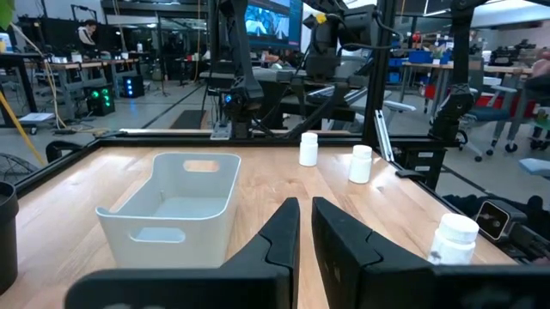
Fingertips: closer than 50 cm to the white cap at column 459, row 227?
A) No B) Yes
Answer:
B
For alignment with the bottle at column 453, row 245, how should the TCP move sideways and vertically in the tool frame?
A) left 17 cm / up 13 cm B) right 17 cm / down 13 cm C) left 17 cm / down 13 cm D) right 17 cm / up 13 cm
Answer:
B
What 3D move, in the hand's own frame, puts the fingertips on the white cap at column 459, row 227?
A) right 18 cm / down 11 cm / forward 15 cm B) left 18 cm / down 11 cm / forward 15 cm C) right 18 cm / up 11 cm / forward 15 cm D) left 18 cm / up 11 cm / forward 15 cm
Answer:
A
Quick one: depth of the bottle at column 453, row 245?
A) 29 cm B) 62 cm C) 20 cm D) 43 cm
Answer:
A
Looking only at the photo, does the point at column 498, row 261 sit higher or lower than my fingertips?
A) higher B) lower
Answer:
B
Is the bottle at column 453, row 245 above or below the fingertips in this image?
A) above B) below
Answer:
B
